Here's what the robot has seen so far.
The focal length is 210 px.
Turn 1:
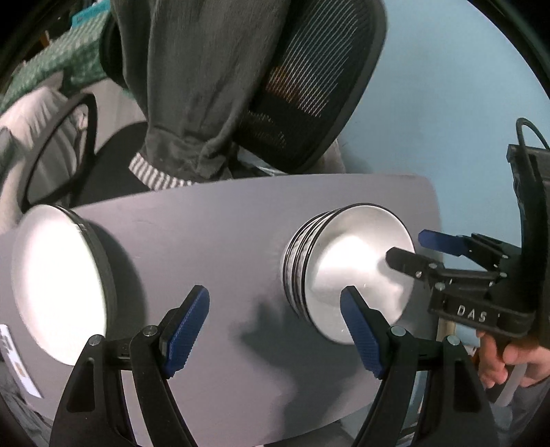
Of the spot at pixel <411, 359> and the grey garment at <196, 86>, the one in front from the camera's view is the spot at pixel <411, 359>.
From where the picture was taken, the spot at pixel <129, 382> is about sixteen centimetres away.
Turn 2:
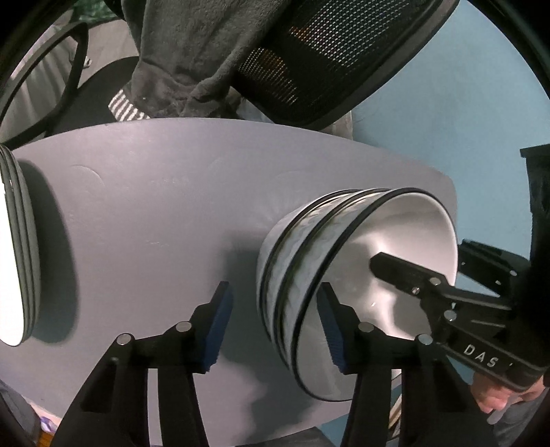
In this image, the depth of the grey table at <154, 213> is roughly thirteen centimetres.
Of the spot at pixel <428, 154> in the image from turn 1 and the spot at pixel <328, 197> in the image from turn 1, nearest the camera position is the spot at pixel <328, 197> in the image from turn 1.
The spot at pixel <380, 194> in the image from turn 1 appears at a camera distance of twenty-six centimetres.
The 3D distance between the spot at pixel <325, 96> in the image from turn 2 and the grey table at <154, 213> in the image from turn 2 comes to twenty-one centimetres.
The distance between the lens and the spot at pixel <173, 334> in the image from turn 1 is seven centimetres.
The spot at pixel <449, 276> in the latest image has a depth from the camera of thirteen centimetres.
